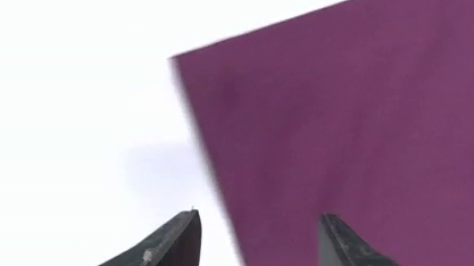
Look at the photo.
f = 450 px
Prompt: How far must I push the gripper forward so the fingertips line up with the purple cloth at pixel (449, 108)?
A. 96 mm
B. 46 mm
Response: A. 96 mm

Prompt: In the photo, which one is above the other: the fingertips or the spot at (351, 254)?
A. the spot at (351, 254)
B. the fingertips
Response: B. the fingertips

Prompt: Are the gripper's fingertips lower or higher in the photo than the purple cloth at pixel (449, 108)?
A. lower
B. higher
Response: A. lower

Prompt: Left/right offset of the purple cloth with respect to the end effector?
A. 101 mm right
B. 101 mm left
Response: A. 101 mm right

